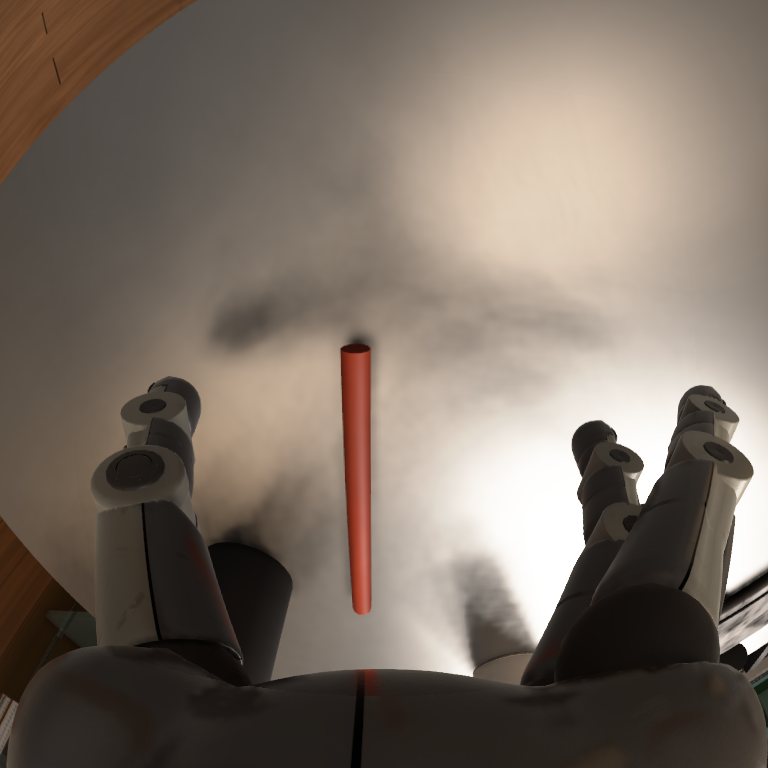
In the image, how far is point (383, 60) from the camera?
5.19 inches

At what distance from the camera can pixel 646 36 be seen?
11.2cm

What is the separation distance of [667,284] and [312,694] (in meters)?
0.222

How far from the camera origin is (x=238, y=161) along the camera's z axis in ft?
0.499

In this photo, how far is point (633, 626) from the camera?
0.036 meters

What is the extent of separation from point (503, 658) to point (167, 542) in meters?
0.363

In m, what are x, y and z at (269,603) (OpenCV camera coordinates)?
(-0.074, 0.142, 0.223)

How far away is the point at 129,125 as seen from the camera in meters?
0.141

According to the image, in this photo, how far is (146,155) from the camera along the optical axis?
0.487ft

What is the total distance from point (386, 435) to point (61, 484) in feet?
0.892

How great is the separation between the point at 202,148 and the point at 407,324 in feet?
0.426

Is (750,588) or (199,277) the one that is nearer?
(199,277)

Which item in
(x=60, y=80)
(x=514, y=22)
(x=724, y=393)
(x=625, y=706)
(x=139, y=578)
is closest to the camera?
(x=625, y=706)

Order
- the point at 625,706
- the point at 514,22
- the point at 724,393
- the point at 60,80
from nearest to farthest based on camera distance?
the point at 625,706 < the point at 514,22 < the point at 724,393 < the point at 60,80

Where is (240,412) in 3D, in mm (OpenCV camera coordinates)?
(-78, 15, 205)

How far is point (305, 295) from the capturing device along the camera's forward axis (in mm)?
178

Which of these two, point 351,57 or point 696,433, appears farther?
point 351,57

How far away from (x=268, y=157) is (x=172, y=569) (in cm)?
16.2

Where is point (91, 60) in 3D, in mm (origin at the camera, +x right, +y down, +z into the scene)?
(-838, -927, 641)

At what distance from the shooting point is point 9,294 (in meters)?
0.177

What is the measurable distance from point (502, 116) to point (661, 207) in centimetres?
9.2

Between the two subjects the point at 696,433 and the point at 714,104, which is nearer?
the point at 696,433

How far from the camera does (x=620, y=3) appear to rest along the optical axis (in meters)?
0.105
